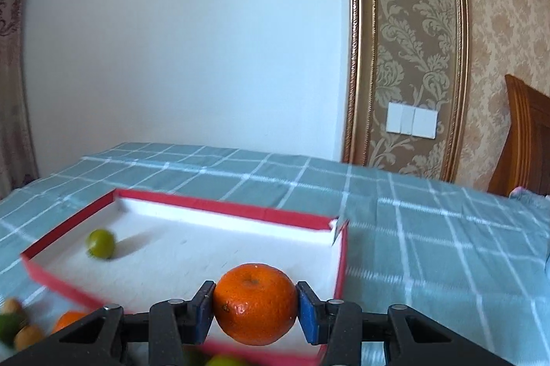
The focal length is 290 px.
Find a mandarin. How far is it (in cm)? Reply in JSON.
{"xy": [255, 304], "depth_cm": 11.5}
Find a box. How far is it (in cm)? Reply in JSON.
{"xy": [340, 271], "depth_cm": 24.9}
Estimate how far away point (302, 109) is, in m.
0.834
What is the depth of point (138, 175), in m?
0.534
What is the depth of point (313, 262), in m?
0.297
